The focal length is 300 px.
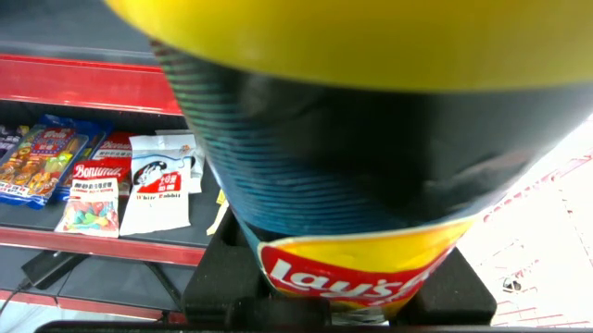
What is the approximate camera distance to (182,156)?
26.20 inches

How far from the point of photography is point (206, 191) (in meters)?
0.664

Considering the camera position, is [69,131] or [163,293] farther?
[163,293]

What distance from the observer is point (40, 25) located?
0.289m

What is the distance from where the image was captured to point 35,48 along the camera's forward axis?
0.864 feet

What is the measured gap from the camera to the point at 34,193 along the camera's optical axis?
63.0cm

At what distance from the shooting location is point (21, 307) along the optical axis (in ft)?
3.144

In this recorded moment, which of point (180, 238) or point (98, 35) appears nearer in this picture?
point (98, 35)

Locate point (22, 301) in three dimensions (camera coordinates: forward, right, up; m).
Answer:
(0.948, -0.846, -0.418)

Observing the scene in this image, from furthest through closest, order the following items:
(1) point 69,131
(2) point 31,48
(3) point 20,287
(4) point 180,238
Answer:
(3) point 20,287, (1) point 69,131, (4) point 180,238, (2) point 31,48

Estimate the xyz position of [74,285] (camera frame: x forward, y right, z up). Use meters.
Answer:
(0.946, -0.687, -0.371)

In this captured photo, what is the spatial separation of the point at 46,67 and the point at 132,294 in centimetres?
87.7

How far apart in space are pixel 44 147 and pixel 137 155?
0.768ft

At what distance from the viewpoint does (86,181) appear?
2.086ft

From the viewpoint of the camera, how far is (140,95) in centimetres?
26.3

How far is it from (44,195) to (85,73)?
523 millimetres

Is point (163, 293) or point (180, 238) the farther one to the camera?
point (163, 293)

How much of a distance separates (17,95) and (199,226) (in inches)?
15.52

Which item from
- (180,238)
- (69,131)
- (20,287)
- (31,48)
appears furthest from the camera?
(20,287)

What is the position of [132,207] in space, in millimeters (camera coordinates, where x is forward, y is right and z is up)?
(618, -330, -83)

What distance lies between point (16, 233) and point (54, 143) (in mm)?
207

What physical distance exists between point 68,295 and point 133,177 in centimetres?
59.5

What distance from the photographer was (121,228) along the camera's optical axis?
0.609 meters
